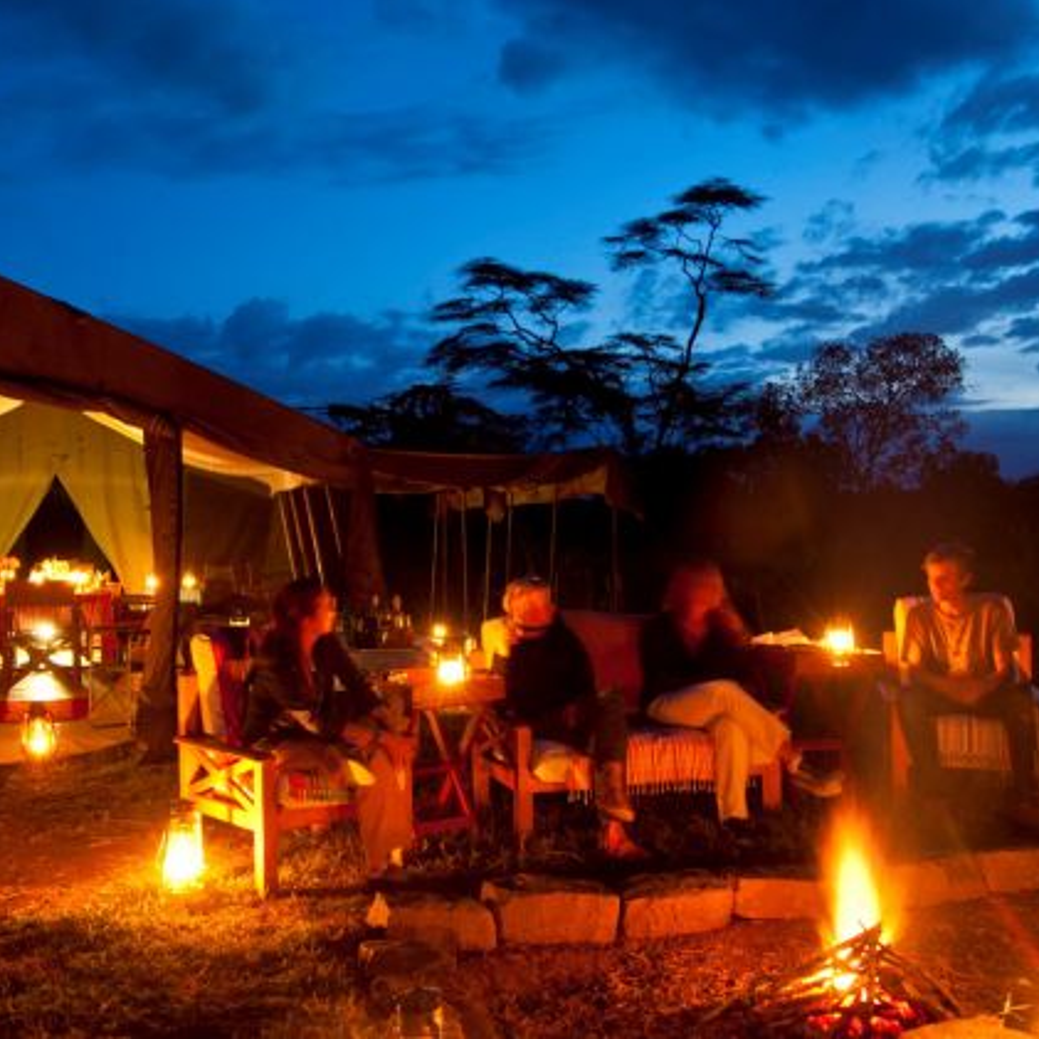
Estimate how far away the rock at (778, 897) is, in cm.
410.5
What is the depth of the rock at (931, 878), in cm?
430.1
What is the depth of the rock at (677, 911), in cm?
399.2
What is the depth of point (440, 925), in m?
3.854
